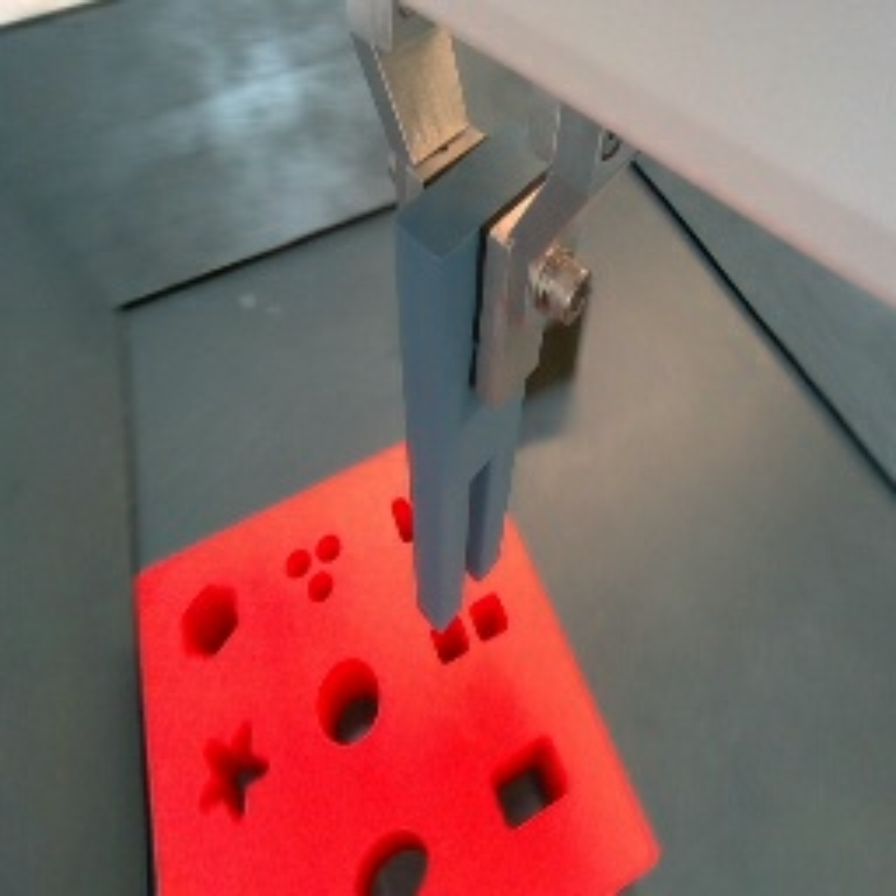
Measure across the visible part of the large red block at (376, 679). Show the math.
Physical size ≈ 24.5 cm
Endpoints: (144, 694), (577, 667)
Apparent size = √((577 − 144)² + (694 − 667)²) = 434 px
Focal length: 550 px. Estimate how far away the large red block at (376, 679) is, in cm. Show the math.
Depth = focal length × physical size / apparent size = 550 × 24.5 / 434 = 31.0 cm
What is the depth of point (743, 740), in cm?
32.9
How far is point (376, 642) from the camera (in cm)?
31.6
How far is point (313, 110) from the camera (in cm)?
53.7
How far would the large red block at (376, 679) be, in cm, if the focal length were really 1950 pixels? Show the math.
Depth = focal length × physical size / apparent size = 1950 × 24.5 / 434 = 110.1 cm
